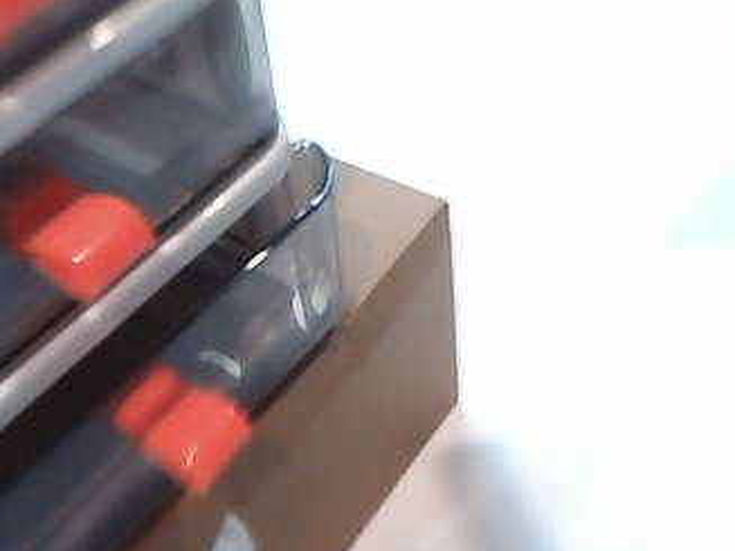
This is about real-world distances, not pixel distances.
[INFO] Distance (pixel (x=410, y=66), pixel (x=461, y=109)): 4.0 centimeters
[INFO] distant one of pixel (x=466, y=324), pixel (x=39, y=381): pixel (x=466, y=324)
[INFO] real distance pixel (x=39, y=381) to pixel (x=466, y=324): 20.6 centimeters
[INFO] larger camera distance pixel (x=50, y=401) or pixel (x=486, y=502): pixel (x=486, y=502)
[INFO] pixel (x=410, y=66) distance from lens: 46.8 centimeters
